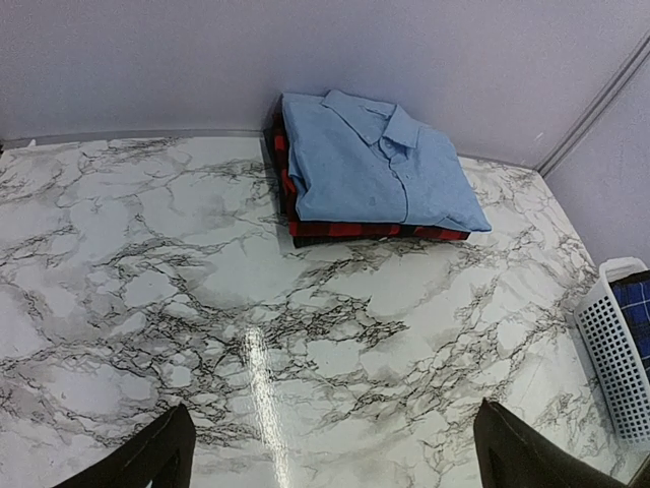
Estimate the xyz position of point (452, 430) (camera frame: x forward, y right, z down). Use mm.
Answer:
(330, 135, 200)

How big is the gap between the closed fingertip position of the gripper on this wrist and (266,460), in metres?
0.228

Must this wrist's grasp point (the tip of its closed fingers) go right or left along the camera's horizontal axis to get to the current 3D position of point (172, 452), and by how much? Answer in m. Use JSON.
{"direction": "left", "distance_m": 0.046}

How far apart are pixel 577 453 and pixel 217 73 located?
2.448 feet

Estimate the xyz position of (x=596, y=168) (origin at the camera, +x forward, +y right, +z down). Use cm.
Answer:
(64.7, 64.7, -20.1)

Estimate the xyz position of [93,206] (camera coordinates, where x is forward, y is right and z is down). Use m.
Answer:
(0.348, -0.290, -0.054)

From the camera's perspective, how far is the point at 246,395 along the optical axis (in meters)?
0.295

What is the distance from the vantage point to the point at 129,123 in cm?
42.9

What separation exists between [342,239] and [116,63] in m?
0.390

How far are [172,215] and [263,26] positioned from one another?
266mm

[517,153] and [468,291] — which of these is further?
[517,153]

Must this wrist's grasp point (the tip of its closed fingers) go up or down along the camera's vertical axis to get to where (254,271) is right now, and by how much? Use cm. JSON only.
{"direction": "up", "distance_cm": 3.0}

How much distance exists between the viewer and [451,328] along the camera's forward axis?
0.407 m

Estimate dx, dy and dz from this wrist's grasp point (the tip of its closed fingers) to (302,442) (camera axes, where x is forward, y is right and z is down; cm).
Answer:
(19.2, -2.8, 12.6)

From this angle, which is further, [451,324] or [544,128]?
[544,128]

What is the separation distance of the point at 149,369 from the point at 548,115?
0.849 meters

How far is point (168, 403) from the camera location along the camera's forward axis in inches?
10.56

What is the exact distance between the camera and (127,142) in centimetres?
41.6

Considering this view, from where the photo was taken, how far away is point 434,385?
14.02 inches

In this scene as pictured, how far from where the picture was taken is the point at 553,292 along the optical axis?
0.512m

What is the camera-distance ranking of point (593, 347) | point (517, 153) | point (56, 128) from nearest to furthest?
point (56, 128) < point (593, 347) < point (517, 153)

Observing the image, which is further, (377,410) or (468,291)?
(468,291)

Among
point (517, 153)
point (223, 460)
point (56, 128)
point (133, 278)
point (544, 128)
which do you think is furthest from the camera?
point (517, 153)

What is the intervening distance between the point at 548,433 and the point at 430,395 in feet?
0.676

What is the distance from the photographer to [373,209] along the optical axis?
37.2cm

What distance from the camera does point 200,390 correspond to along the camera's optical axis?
0.284 metres

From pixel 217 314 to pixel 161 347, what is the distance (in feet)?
0.219
